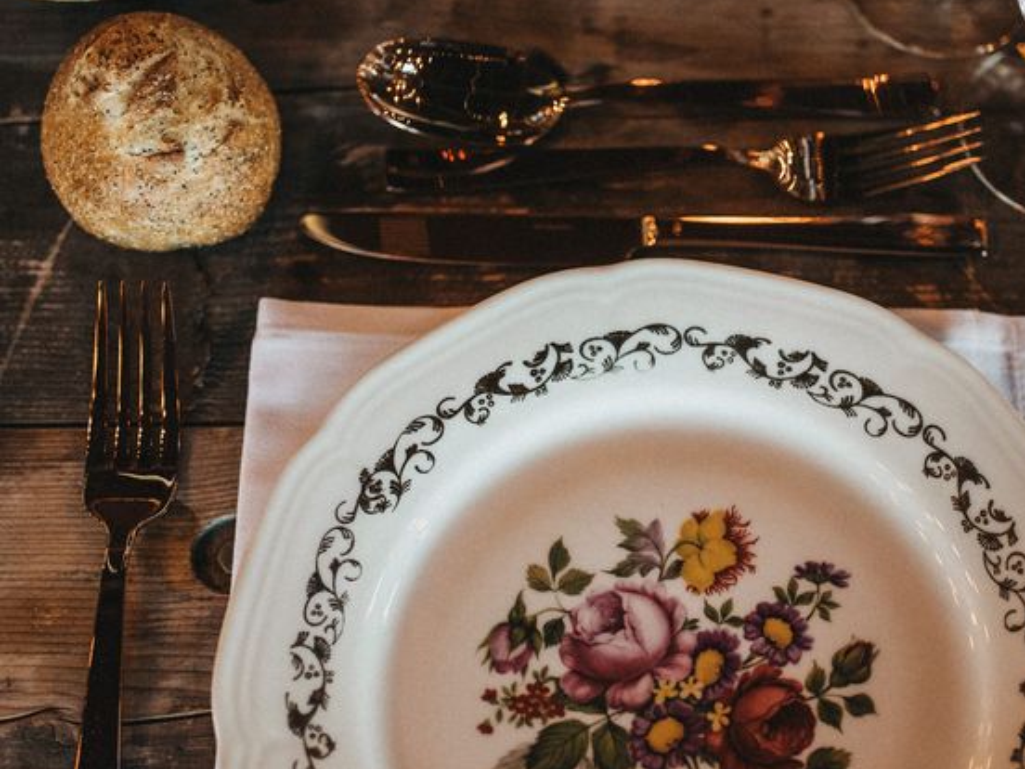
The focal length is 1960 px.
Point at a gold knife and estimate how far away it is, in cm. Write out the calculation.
Pixel: (630, 236)
Endpoints: (301, 225), (986, 236)
Apparent span = √((986 - 301)² + (236 - 225)²) = 685 px
Real span ≈ 20.6 cm
Distance from the camera = focal length · real span / apparent span = 1960 · 20.6 / 685 = 58.9 cm
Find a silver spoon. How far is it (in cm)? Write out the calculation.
Pixel: (546, 93)
Endpoints: (357, 88), (936, 99)
Apparent span = √((936 - 357)² + (99 - 88)²) = 579 px
Real span ≈ 17.9 cm
Distance from the camera = focal length · real span / apparent span = 1960 · 17.9 / 579 = 60.6 cm
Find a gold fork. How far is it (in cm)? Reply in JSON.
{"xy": [123, 509], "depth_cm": 55.7}
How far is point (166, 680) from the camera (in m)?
0.550
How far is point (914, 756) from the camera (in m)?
0.528
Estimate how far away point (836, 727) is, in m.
0.532
